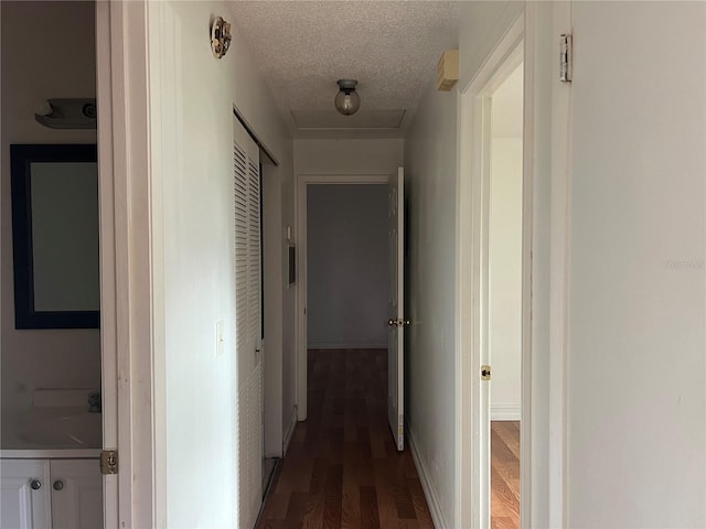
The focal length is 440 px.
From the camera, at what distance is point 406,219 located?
358 centimetres

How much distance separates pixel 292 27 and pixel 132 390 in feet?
5.05

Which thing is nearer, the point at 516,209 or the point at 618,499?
the point at 618,499

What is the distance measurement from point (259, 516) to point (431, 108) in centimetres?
244

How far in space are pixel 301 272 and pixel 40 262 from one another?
228 centimetres

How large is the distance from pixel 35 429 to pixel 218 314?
0.69 m

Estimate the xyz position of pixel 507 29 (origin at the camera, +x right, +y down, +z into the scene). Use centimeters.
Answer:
(43, -65, 121)

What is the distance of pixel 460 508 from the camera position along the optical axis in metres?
1.80

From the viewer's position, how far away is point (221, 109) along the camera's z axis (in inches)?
63.4

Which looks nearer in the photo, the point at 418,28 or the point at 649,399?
the point at 649,399

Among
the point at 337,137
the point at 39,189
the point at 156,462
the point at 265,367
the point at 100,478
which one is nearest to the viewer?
the point at 156,462

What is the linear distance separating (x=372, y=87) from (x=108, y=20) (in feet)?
5.77

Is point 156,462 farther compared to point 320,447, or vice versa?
point 320,447

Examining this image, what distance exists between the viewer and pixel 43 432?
1.44m

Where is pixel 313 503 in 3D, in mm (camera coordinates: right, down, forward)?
(-225, 1370, 2496)

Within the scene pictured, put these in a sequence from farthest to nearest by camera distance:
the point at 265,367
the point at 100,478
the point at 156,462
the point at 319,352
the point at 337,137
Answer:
the point at 319,352 > the point at 337,137 > the point at 265,367 > the point at 100,478 > the point at 156,462

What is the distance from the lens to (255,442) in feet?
7.68

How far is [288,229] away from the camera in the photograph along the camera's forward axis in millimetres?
3367

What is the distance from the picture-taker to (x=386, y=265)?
654cm

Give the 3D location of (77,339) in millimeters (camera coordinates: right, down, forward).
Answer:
(-1061, 291, 1678)

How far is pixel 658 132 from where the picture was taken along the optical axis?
65 centimetres

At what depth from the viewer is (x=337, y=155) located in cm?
375

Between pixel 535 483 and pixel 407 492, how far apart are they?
71.0 inches
